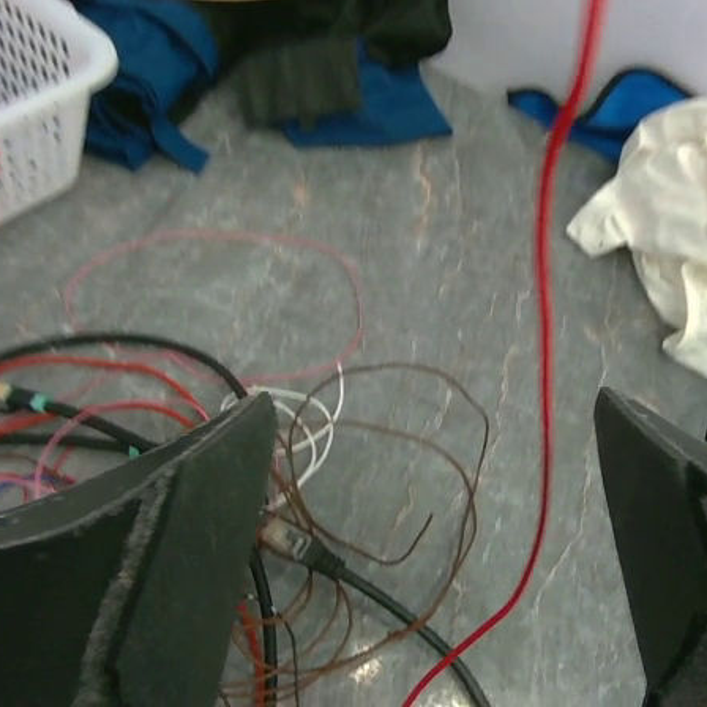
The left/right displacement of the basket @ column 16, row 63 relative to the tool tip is 284 mm left.
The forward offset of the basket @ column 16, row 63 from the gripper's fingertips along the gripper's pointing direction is 321 mm.
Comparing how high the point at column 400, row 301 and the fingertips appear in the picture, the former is higher.
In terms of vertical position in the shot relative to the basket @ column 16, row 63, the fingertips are further down.
